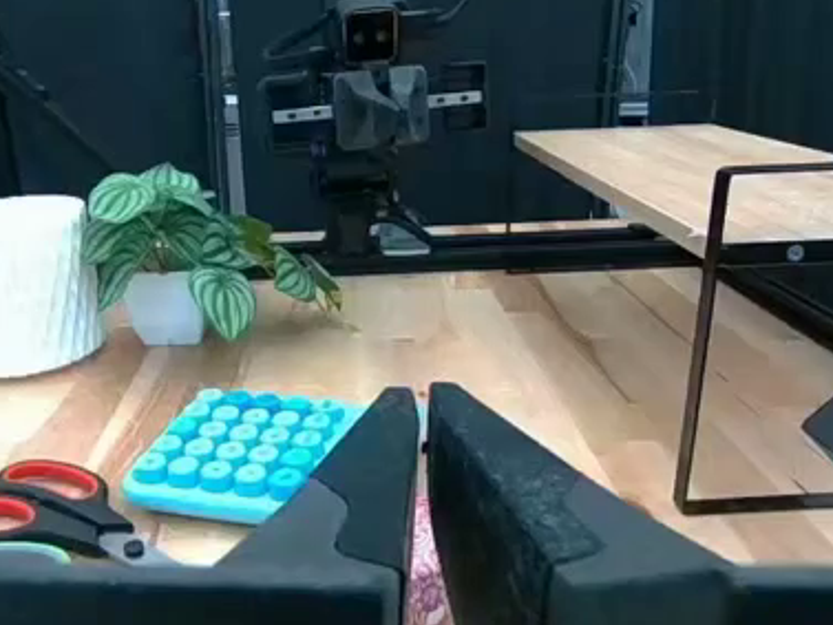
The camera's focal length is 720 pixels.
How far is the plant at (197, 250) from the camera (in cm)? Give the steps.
Actual size ~ 20.9 cm
Opposite edges: (89, 224), (336, 285)
Size in the image = sqrt((336 - 89)**2 + (285 - 224)**2) = 254 px
Depth = focal length * actual size / size in the image = 720 * 20.9 / 254 = 59.2 cm
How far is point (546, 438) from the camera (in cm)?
45.1
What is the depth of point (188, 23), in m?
1.456
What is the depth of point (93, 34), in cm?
147.0
